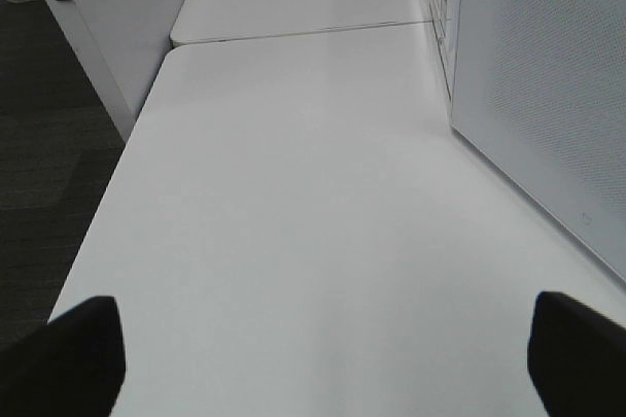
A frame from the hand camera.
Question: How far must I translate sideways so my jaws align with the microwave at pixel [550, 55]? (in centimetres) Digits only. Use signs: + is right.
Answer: 16

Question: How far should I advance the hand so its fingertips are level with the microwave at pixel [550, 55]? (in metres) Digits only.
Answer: 0.27

